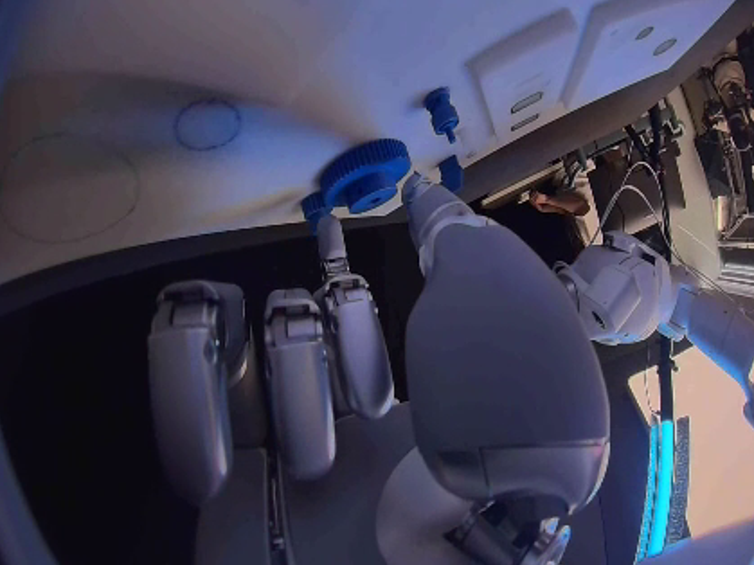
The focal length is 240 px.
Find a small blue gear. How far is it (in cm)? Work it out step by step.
Pixel: (362, 177)
Opposite edges: (322, 195), (408, 158)
Apparent size = √((408 - 322)² + (195 - 158)²) = 94 px
Physical size ≈ 5.6 cm
Distance = focal length × physical size / apparent size = 240 × 5.6 / 94 = 14.3 cm
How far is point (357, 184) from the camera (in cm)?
14.3
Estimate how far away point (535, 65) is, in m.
0.10
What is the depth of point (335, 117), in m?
0.10
